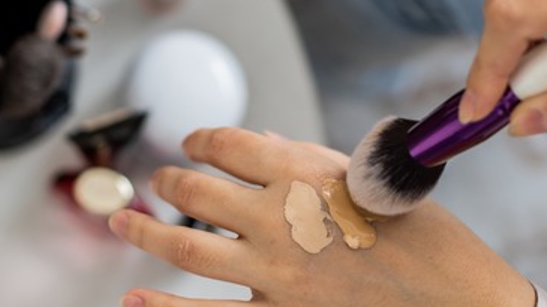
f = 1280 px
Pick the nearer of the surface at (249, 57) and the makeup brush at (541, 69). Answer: The makeup brush at (541, 69), I think.
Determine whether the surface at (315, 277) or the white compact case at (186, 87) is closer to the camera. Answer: The surface at (315, 277) is nearer.
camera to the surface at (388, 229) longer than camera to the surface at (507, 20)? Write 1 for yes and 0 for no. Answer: 1
